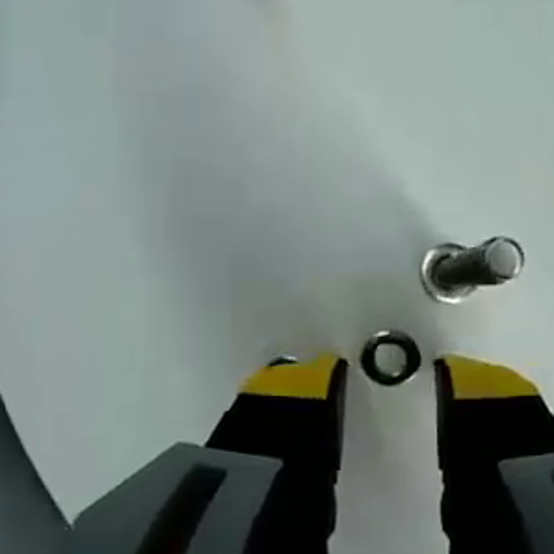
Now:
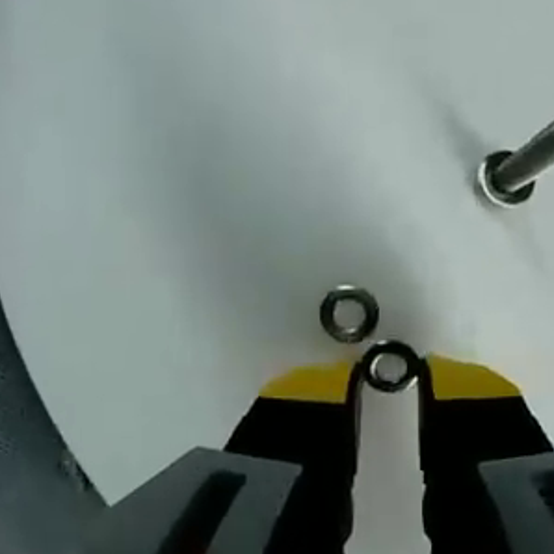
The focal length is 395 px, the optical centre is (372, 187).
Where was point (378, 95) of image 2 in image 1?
[327, 162]
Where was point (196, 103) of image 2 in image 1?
[152, 162]
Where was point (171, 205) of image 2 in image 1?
[128, 262]
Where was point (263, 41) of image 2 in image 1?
[217, 101]
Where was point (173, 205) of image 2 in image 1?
[130, 263]
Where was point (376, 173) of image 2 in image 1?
[321, 243]
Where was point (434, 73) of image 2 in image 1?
[386, 138]
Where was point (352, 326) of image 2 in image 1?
hidden
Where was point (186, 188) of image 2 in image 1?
[142, 247]
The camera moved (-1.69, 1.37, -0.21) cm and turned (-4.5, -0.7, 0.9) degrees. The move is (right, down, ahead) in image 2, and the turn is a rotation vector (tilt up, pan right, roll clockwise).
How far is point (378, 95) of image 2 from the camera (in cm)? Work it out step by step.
Same point in image 1: (327, 162)
Lens distortion: small
Corrected for the turn = (327, 162) rotated by (4.5, 0.7, -0.9) degrees = (331, 131)
Disparity in x = 331 - 378 = -47 px
Pixels from centre = 331 - 372 = -41 px
Depth = (focal length · move right - pixels from centre · move ahead) / disparity = (395 · (-1.69) - (-41) · (-0.21)) / (-47) = (-667.55 - 8.61) / (-47) = -676.16 / (-47) = 14.4 cm
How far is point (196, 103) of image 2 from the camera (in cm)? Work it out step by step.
Same point in image 1: (152, 162)
Lens distortion: too large to triangulate
Depth ≈ 14.3 cm
